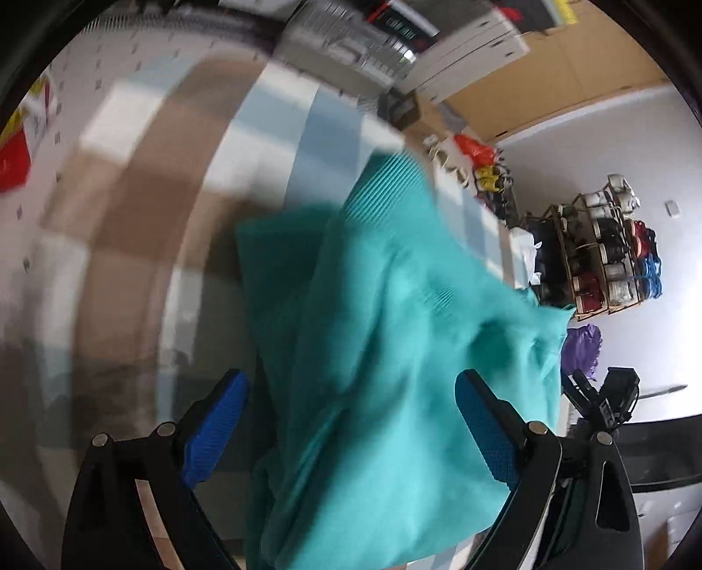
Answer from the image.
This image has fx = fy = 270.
How much farther away does the spot at (x=219, y=497) sit than the spot at (x=181, y=435)? Use a full sentence.
Seen from the camera, the spot at (x=219, y=497) lies further off than the spot at (x=181, y=435) by about 4.3 cm.
Can you estimate how far the spot at (x=219, y=497) is from the spot at (x=506, y=471)? Use a full sentence.
Between the spot at (x=506, y=471) and the spot at (x=219, y=497), the distance is 13.9 cm.
which one is more distant the spot at (x=256, y=324) or the spot at (x=341, y=392)
Use a full sentence.
Of the spot at (x=256, y=324) and the spot at (x=341, y=392), the more remote from the camera is the spot at (x=256, y=324).
What depth does the camera see the spot at (x=506, y=471) at? Use a full sentence.
The z-distance from the camera to the spot at (x=506, y=471) is 6.0 cm.
The spot at (x=244, y=500) — depth? Use a full sentence.
The depth of the spot at (x=244, y=500) is 11.1 cm.
Checking: how far is the spot at (x=243, y=237) from my camera right now? Use a full sentence.
The camera sees the spot at (x=243, y=237) at a depth of 12.9 cm.
How long would a straight line from the spot at (x=256, y=324) to the spot at (x=243, y=237) be? Reply in plain English.
Straight-line distance, the spot at (x=256, y=324) to the spot at (x=243, y=237): 4.5 cm.
Q: distance between the spot at (x=181, y=435) and the spot at (x=341, y=392)? Use a full sentence.
The distance of the spot at (x=181, y=435) from the spot at (x=341, y=392) is about 6.2 cm.
